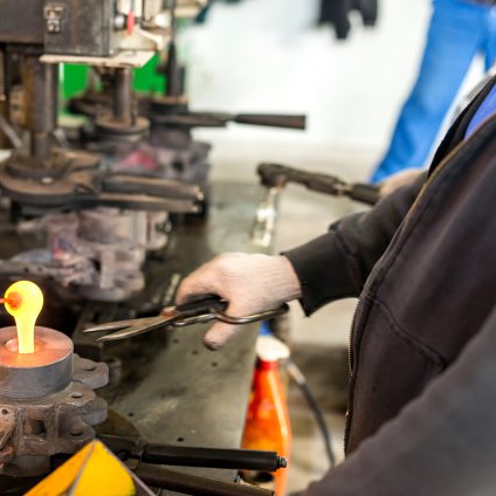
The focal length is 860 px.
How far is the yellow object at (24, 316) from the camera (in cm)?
88.2
